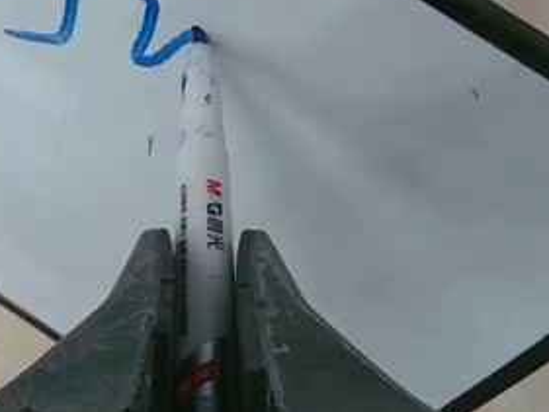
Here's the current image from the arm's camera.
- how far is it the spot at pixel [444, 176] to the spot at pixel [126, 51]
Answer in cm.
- 8 centimeters or so.
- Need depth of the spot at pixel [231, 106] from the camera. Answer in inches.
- It's roughly 8 inches from the lens.
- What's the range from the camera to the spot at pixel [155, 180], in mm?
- Approximately 224 millimeters.
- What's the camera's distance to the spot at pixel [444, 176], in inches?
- The depth is 7 inches.
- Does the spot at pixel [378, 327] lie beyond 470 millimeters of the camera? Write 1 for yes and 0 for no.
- 0
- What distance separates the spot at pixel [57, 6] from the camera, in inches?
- It's about 8 inches away.
